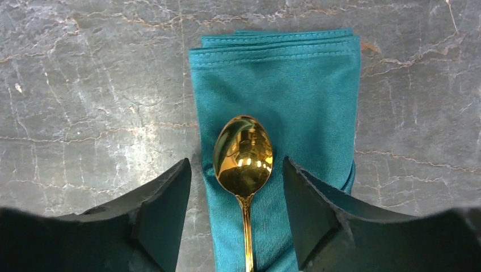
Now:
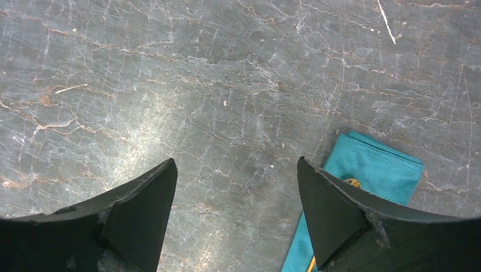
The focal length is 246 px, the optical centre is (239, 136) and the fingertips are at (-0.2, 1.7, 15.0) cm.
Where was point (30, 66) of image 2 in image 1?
out of view
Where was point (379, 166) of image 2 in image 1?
[277, 75]
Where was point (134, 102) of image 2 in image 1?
out of view
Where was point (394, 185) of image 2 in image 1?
[318, 92]
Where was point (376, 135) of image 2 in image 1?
[268, 23]
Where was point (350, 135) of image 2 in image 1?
[204, 46]
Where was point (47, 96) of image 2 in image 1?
out of view
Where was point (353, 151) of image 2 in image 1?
[221, 68]
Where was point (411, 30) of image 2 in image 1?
out of view
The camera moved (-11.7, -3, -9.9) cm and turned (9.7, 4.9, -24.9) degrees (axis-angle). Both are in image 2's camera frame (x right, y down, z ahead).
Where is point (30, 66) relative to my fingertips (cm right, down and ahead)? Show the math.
Same point in image 1: out of view, so can't triangulate
Depth by eye: about 24.5 cm
Right of the camera: about -21.1 cm
Down from the camera: about -7.1 cm
Offset = (right, down, depth) - fingertips = (-21.1, -7.1, 24.5) - (-0.2, 1.7, 15.0) = (-20.9, -8.8, 9.5) cm
Between the fingers? no
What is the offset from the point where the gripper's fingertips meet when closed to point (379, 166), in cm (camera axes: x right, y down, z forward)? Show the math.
Same point in image 1: (277, 75)
Lens distortion: small
With the camera's turn undone = (277, 75) rotated by (-9.7, -4.9, 24.9) degrees = (268, 133)
Shift in x = 268 - 379 = -111 px
Pixels from centre = 268 - 239 = 29 px
Depth = (focal length * move right - pixels from centre * move ahead) / shift = (246 * (-11.7) - 29 * (-9.9)) / (-111) = (-2878.2 - (-287.1)) / (-111) = -2591.1 / (-111) = 23.3 cm
Right of the camera: about 13.4 cm
Down from the camera: about 2.9 cm
Offset = (right, down, depth) - fingertips = (13.4, 2.9, 23.3) - (-0.2, 1.7, 15.0) = (13.6, 1.2, 8.3) cm
Between the fingers? no
